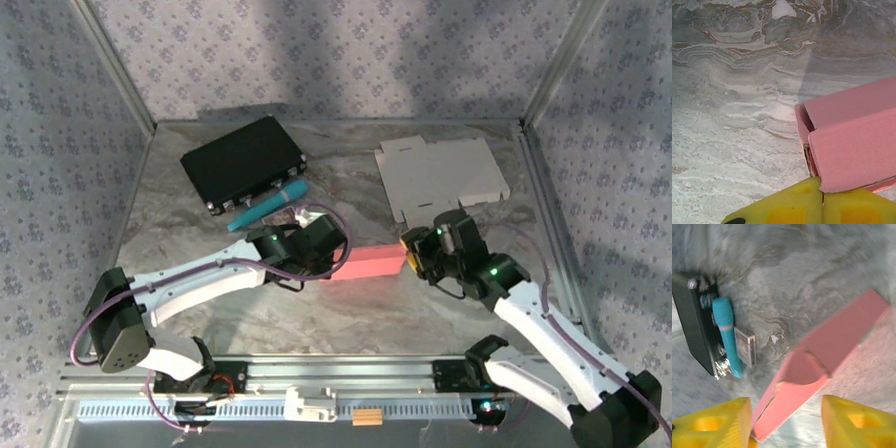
[request] How far does the spot at (x=777, y=218) sit from the spot at (x=857, y=85) (mm)?
[reply] 172
[request] How long would a straight line from the spot at (x=741, y=42) to the spot at (x=684, y=164) be (mm)?
[reply] 118
[request] Please compare the spot at (x=847, y=129) and the spot at (x=684, y=164) and say which is nearer to the camera.
[reply] spot at (x=847, y=129)
[request] Could you check which is nearer to the camera, the spot at (x=777, y=218) or the spot at (x=827, y=88)?
[reply] spot at (x=777, y=218)
[request] Find the real distance, not the image one, between the spot at (x=877, y=57) and the spot at (x=827, y=88). Answer in mm.
[reply] 55
[request] camera to the spot at (x=857, y=85) distance pls
Answer in mm.
[reply] 222
[request] What's the distance from my viewpoint to the spot at (x=741, y=42) (mm)?
[reply] 226
[request] please estimate depth for the spot at (x=877, y=57)
Answer in mm.
[reply] 219
